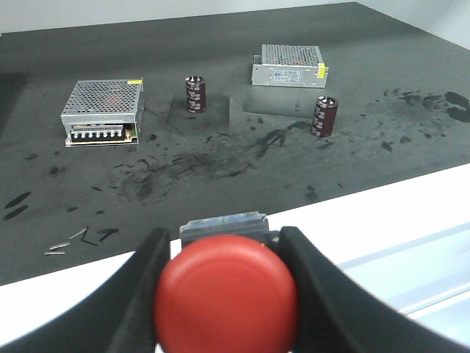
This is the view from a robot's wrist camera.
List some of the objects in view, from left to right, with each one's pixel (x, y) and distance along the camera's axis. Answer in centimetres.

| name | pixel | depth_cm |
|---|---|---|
| metal power supply | [110, 112] | 49.6 |
| dark cylindrical can | [195, 88] | 54.8 |
| metal power supply | [286, 65] | 62.8 |
| dark cylindrical can | [326, 107] | 49.4 |

